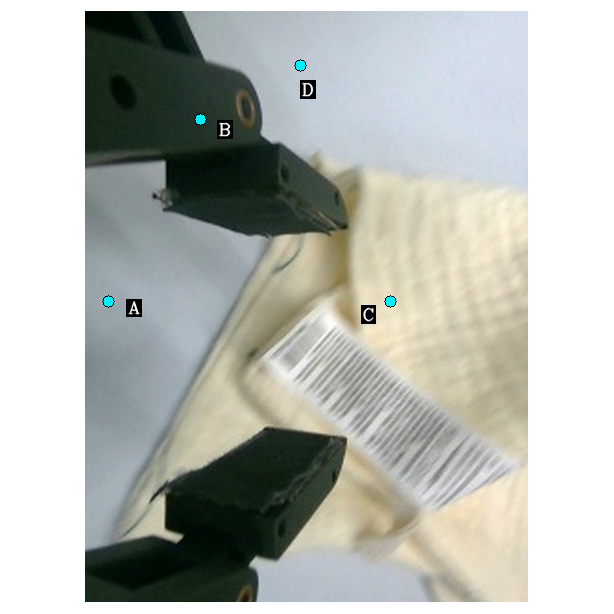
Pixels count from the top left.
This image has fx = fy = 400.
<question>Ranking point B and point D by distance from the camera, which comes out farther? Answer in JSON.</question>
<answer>{"answer": "point D"}</answer>
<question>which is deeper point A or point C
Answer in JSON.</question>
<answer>{"answer": "point C"}</answer>
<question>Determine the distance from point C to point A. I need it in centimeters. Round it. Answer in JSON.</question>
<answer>{"answer_cm": 10}</answer>
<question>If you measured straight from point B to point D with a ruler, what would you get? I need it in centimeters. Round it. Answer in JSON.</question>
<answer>{"answer_cm": 11}</answer>
